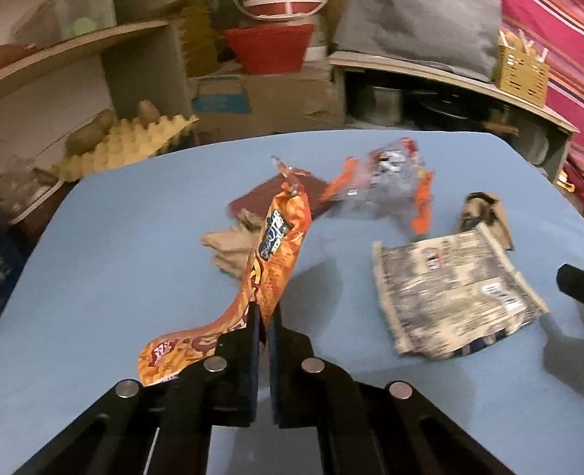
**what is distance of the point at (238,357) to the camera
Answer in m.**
about 0.082 meters

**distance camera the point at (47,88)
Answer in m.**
about 0.399 meters

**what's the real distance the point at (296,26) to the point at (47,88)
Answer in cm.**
about 61.2 centimeters

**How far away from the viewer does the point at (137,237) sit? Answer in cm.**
about 23.2 centimeters

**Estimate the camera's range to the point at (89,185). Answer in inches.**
about 12.4 inches

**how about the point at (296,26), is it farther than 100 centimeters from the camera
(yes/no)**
no

